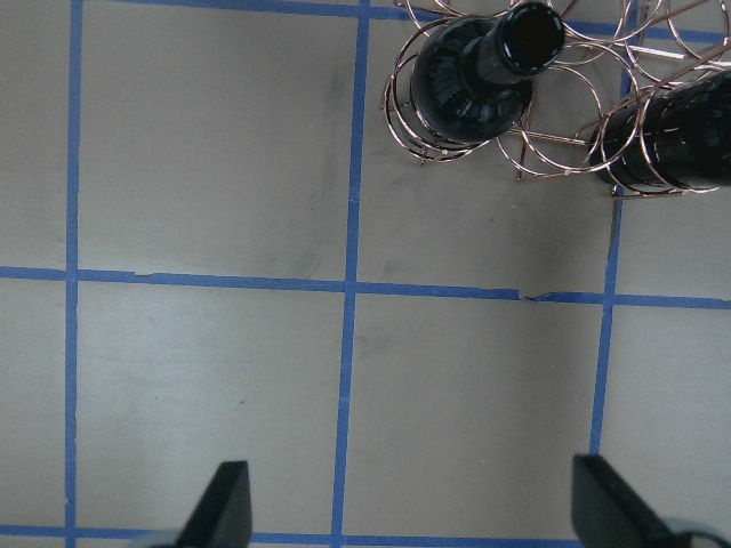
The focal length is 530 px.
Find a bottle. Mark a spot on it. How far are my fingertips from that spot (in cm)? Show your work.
Where the fingertips would meet: at (407, 469), depth ≈ 16.0 cm
Bottle: at (475, 65), depth ≈ 25.7 cm
Forward = object depth − fingertip depth = 25.7 − 16.0 = 9.7 cm
Right of the fingertips ≈ 4.0 cm
Down from the fingertips ≈ -16.0 cm
Total distance = √(forward² + right² + down²) = √(9.7² + 4.0² + (-16.0)²) = 19.1 cm
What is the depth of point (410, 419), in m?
0.486
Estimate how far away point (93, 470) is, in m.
0.478
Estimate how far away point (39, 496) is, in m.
0.477
